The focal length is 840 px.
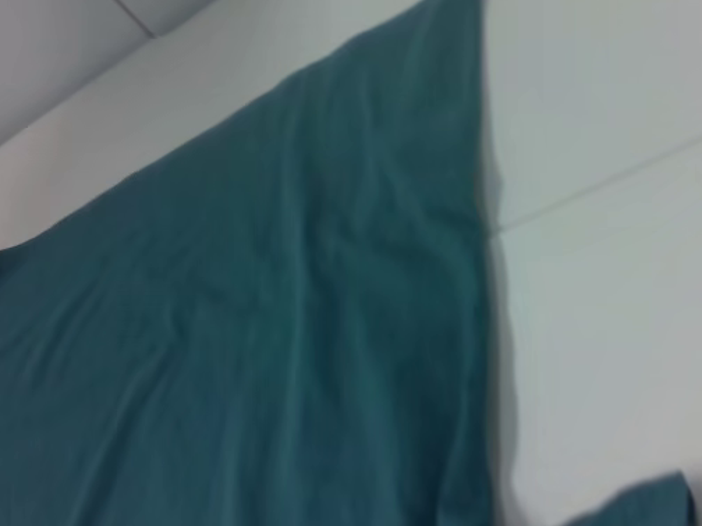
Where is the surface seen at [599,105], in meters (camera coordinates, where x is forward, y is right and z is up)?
(0.402, 0.120, 0.076)

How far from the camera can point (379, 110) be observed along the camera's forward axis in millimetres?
539

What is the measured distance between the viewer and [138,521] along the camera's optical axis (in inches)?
16.71

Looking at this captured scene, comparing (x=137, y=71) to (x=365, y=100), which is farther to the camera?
(x=137, y=71)

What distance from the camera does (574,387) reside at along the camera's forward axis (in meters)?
0.307

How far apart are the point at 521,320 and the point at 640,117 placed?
113 mm

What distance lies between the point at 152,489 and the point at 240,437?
0.193 feet

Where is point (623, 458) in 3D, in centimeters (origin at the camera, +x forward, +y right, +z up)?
(27.7, 9.0, -6.4)

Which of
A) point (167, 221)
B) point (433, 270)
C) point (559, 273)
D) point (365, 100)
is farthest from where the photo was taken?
point (167, 221)

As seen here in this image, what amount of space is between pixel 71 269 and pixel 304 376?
0.362m

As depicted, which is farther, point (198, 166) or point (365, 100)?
point (198, 166)

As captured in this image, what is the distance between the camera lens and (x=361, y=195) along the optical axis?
0.486 metres

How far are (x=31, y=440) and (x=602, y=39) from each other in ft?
1.386

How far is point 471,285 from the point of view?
0.375 m

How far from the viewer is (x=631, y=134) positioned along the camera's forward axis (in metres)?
0.373

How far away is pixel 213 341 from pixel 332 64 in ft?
0.806

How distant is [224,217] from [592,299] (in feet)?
1.044

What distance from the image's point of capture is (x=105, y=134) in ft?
2.945

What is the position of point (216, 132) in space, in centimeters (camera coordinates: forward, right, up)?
(69.7, -11.0, 10.7)

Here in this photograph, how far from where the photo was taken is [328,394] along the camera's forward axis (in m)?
0.388

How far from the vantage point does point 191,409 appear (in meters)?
0.459

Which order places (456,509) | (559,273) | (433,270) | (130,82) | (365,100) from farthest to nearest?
(130,82) > (365,100) > (433,270) > (559,273) > (456,509)

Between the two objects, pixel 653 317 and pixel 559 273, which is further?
pixel 559 273
